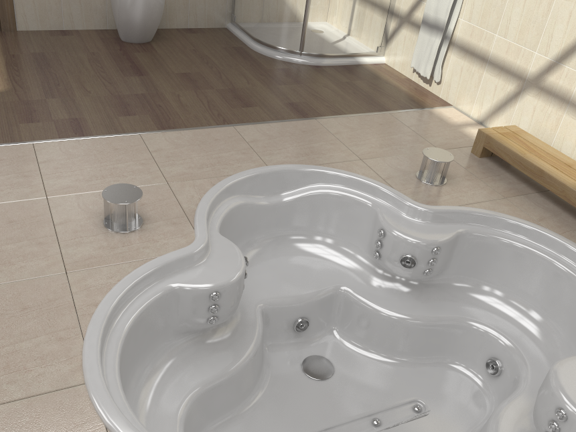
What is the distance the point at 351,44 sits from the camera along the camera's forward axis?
13.8 ft

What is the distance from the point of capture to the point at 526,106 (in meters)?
3.30

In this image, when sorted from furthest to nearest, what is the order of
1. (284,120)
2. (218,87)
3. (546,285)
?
(218,87)
(284,120)
(546,285)

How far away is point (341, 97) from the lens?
3.69m

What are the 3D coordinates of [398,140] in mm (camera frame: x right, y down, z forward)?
(599, -412, 3260)

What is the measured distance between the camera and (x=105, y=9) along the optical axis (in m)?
4.18

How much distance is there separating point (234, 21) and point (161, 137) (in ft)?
6.54

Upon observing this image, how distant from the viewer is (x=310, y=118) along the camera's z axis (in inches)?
132

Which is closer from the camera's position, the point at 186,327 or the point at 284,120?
the point at 186,327

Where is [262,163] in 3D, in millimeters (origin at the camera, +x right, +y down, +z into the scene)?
(-121, -253, 2841)

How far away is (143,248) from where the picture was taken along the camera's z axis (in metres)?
2.16

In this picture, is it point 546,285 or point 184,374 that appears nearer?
point 184,374

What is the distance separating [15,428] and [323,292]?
152 centimetres

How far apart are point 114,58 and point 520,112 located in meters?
2.48

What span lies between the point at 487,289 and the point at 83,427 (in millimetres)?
1931

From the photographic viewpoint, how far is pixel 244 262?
2.26 m

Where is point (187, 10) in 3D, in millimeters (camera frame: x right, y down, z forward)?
(-751, -1542, 4438)

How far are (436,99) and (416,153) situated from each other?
89 cm

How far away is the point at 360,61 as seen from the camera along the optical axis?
14.0 ft

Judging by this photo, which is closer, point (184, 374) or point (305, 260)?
point (184, 374)

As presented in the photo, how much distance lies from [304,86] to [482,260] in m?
1.66

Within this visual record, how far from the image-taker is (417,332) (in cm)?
267

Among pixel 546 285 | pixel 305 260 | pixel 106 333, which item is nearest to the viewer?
pixel 106 333
